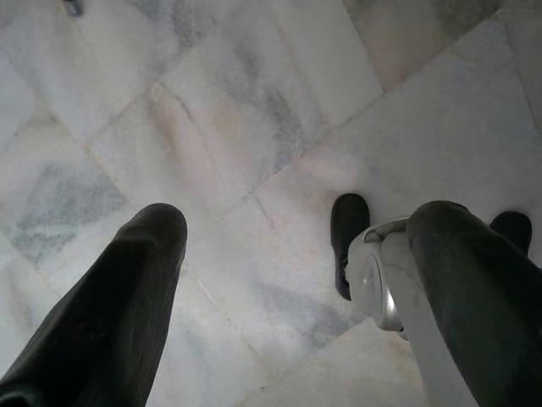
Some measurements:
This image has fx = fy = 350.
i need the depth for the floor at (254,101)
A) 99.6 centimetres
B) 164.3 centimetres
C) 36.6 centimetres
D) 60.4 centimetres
D
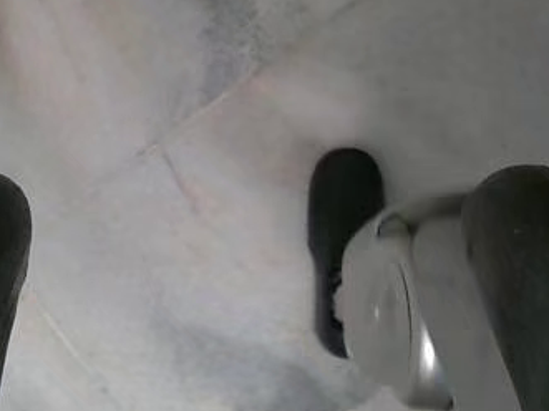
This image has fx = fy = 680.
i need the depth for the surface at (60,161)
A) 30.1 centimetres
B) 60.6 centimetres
B
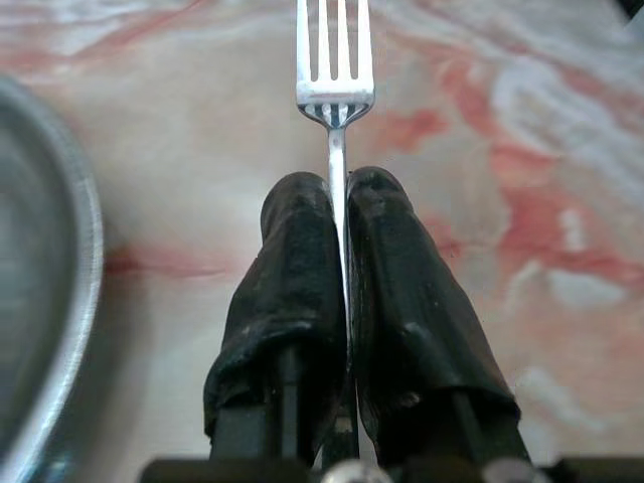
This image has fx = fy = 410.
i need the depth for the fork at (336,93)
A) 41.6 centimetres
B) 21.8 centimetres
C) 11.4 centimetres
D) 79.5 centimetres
C
